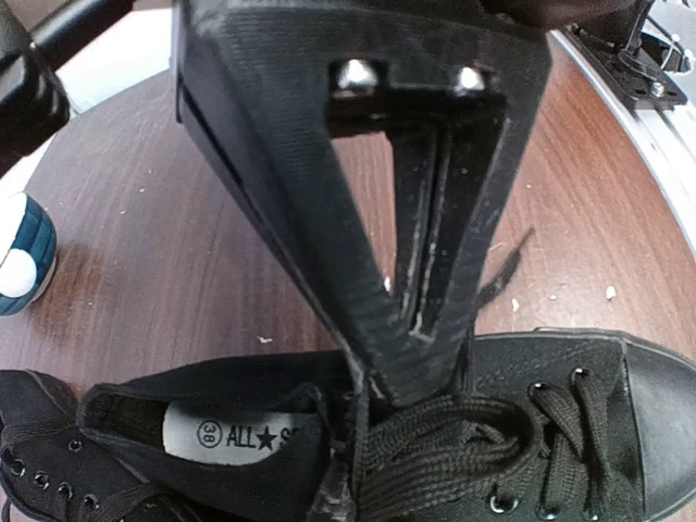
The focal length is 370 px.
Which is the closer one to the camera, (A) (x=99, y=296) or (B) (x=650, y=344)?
(B) (x=650, y=344)

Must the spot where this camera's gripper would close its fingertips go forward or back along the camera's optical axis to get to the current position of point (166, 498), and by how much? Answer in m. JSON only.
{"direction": "forward", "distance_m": 0.028}

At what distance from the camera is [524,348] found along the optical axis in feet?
0.407

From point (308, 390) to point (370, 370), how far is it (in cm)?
4.6

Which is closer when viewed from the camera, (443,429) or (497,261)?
(443,429)

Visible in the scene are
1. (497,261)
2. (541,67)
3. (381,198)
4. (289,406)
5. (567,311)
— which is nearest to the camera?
(541,67)

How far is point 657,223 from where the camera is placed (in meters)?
0.164

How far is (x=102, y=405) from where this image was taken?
0.353 feet

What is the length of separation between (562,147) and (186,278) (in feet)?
0.844

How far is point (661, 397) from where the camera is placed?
0.308 feet

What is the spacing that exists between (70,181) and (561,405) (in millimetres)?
492

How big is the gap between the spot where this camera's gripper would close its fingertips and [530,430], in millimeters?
52

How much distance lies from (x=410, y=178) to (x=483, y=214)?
2.1 cm

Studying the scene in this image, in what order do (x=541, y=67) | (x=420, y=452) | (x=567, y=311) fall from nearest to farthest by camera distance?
(x=541, y=67), (x=420, y=452), (x=567, y=311)

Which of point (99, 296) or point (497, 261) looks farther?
point (99, 296)

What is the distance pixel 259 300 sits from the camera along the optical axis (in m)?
0.196

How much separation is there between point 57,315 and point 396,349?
0.306 m

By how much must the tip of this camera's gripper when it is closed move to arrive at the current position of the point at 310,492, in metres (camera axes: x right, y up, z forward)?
(-0.015, -0.011, -0.001)

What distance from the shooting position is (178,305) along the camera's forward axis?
0.679 ft

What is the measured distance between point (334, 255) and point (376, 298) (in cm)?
1.2

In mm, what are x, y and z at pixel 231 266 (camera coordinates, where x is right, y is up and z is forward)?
(-76, 3, 212)

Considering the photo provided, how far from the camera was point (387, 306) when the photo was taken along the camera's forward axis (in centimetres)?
6.2

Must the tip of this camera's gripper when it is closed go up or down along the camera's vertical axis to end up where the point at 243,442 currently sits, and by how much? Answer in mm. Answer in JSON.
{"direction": "down", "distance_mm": 20}

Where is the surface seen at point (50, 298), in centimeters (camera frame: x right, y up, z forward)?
(-27.1, -2.4, 24.5)

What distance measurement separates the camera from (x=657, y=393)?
0.095 meters

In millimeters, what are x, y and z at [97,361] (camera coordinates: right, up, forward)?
(-178, -61, 202)

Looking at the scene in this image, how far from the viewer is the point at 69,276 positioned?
25.0 centimetres
